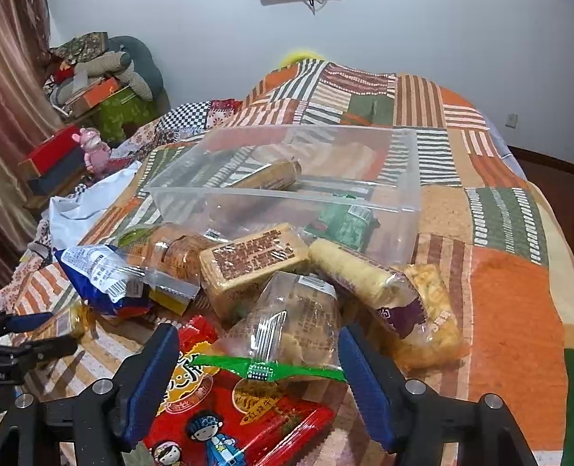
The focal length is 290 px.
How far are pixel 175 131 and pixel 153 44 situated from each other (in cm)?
92.5

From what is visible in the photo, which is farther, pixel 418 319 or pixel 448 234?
pixel 448 234

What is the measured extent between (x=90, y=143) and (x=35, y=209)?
13.96 inches

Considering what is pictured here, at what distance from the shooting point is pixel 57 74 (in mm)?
1253

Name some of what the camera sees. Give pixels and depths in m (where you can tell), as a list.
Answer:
- long yellow roll (354,271): 0.154 m
- tan cake pack (251,263): 0.187 m
- biscuit roll (270,174): 0.315 m
- clear plastic bin (406,172)
- red snack bag (238,434): 0.108 m
- green packet (341,222): 0.206 m

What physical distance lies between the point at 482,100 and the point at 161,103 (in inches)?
76.60

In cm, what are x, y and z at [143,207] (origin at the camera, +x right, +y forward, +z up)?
(-19.6, 36.2, 3.9)

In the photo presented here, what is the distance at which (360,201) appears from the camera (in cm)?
19.1

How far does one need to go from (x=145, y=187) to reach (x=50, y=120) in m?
1.714

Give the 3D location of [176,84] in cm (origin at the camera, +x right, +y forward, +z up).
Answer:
(-65.4, 153.8, 94.6)

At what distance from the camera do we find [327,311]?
0.148 metres

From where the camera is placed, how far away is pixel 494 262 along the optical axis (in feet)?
0.708

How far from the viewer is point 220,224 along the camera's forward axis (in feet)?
0.845

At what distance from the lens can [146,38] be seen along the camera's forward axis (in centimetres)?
132.0

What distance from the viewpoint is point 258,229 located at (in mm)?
244

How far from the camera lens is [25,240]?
116.4 cm

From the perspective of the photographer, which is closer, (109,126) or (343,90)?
(343,90)

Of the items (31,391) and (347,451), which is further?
(31,391)
